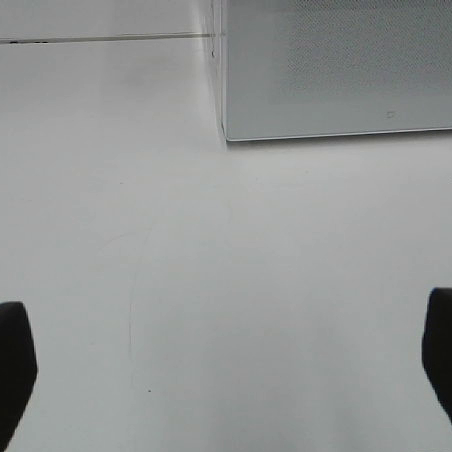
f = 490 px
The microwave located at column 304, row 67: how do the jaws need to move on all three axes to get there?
7.6 cm right, 3.9 cm up and 38.7 cm forward, relative to the hand.
